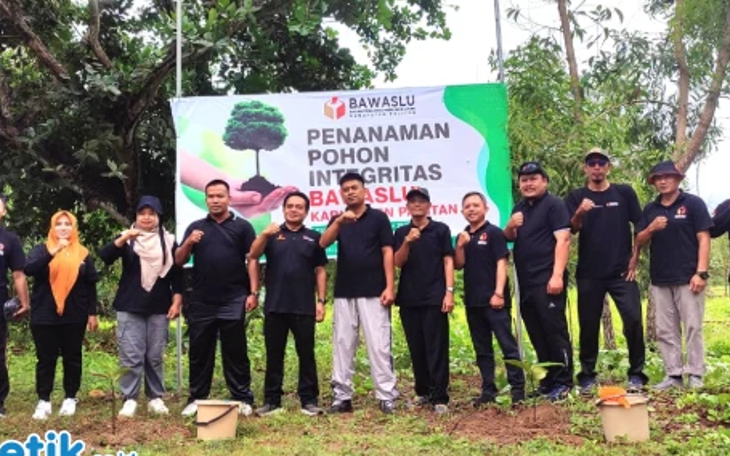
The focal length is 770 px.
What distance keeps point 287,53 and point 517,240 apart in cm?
441

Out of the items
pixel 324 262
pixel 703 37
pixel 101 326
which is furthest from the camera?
pixel 101 326

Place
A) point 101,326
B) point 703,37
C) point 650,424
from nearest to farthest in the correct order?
point 650,424 < point 703,37 < point 101,326

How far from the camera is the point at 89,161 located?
7.54 meters

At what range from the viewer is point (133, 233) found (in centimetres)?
535

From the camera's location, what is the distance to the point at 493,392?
5.58 m

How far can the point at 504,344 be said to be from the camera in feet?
18.0

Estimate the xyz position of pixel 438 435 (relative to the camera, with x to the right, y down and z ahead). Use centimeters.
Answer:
(45, 126, 474)

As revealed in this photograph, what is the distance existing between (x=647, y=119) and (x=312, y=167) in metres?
4.93

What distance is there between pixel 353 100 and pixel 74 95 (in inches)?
117

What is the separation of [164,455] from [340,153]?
9.78 ft

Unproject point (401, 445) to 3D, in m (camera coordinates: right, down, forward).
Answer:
(0.22, 1.28, 4.60)

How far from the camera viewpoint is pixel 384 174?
254 inches

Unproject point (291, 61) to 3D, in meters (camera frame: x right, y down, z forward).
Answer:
(-0.86, -1.94, 8.95)

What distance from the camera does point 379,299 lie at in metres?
5.51

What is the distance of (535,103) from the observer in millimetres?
7599

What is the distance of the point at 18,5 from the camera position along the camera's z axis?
769cm

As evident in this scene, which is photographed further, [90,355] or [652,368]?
[90,355]

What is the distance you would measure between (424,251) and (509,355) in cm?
94

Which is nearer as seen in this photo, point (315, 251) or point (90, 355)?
point (315, 251)

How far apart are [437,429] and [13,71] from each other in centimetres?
688

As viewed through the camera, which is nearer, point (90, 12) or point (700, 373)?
point (700, 373)

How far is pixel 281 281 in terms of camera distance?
17.8 ft
